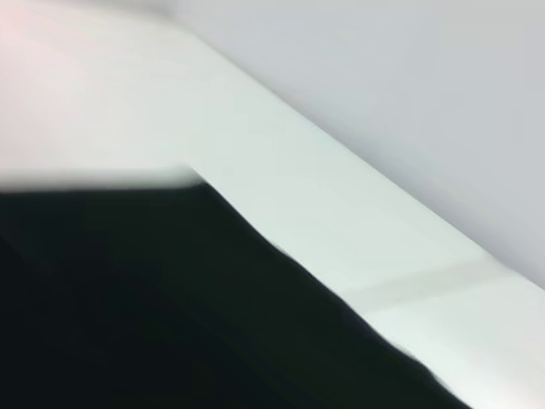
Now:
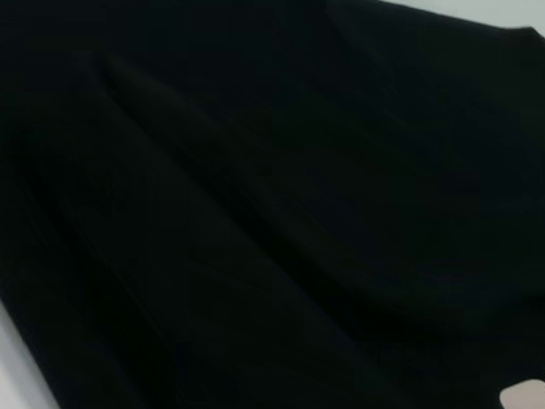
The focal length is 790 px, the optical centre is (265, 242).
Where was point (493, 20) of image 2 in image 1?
[164, 167]
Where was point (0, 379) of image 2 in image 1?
out of view
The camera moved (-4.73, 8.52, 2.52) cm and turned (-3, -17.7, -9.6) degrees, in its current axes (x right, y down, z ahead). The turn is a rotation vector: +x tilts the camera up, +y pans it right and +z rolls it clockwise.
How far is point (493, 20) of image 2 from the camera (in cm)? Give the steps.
In image 1: (164, 167)
Lens distortion: small
With the camera's turn undone = (164, 167) rotated by (3, 17.7, 9.6) degrees = (427, 128)
Shift in y = 128 - 20 = 108 px
Pixels from centre = 128 - 242 = -114 px
Depth = (focal length * move down - pixels from centre * move ahead) / shift = (790 * 8.52 - (-114) * 2.52) / 108 = (6730.8 - (-287.28)) / 108 = 7018.08 / 108 = 65.0 cm
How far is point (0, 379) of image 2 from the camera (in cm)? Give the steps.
In image 1: out of view, so can't triangulate
Depth by eye ≈ 21.4 cm
